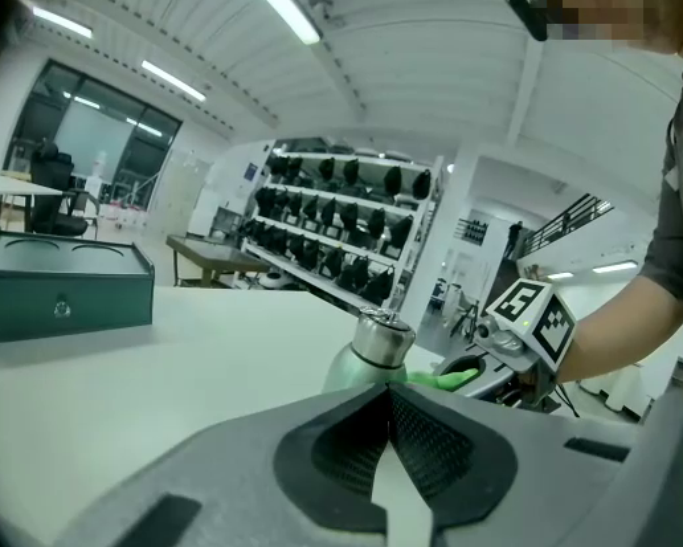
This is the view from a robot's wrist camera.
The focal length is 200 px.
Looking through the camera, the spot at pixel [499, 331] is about 172 mm away.
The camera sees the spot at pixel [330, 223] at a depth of 1871 mm.
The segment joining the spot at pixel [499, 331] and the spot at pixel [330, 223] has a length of 1805 mm.
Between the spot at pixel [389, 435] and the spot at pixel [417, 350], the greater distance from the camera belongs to the spot at pixel [417, 350].
